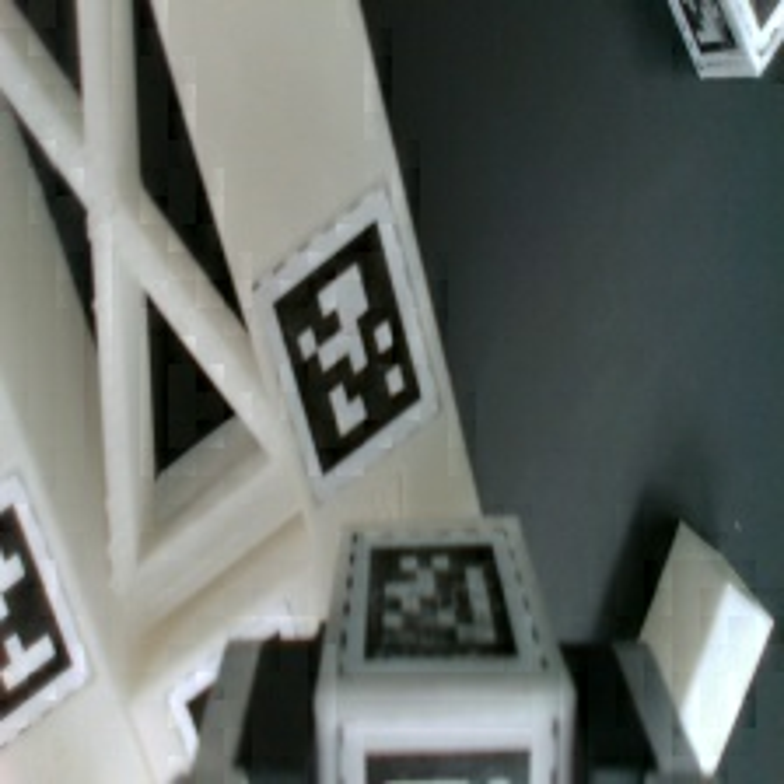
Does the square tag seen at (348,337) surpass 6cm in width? no
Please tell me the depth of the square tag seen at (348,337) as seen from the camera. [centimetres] 9.5cm
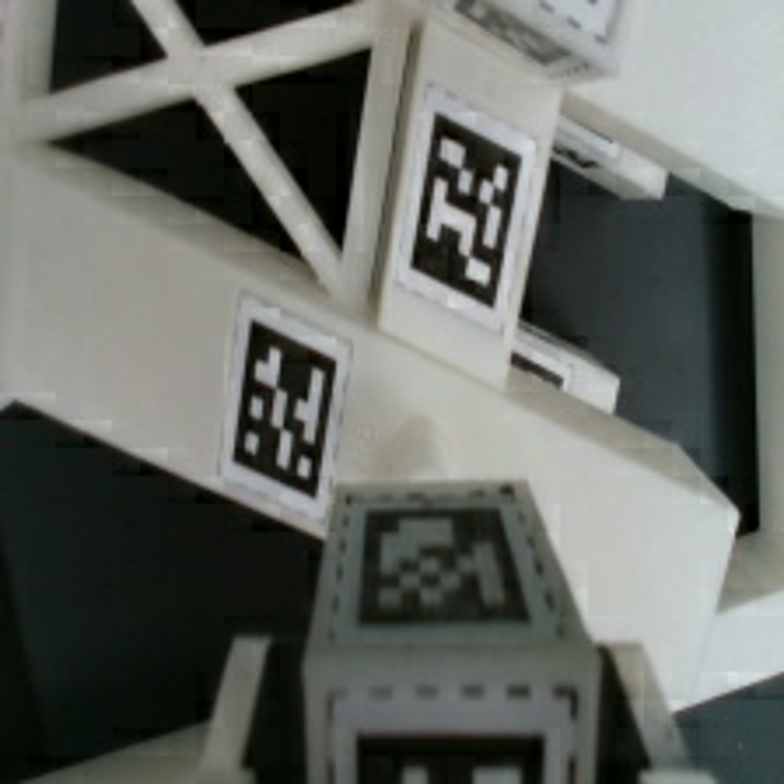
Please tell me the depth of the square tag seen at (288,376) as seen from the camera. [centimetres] 13.4cm
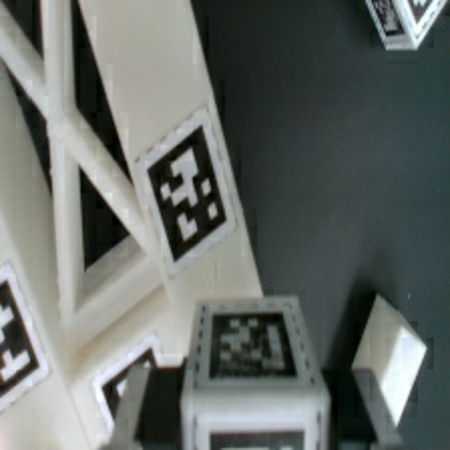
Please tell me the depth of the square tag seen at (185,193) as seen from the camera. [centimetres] 10.3cm
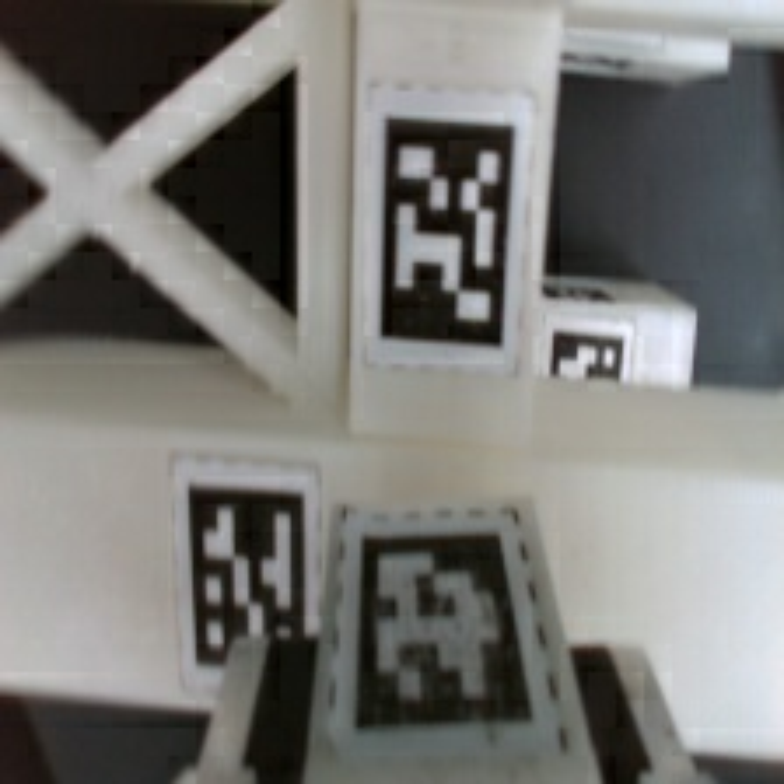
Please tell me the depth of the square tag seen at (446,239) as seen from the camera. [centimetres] 9.4cm
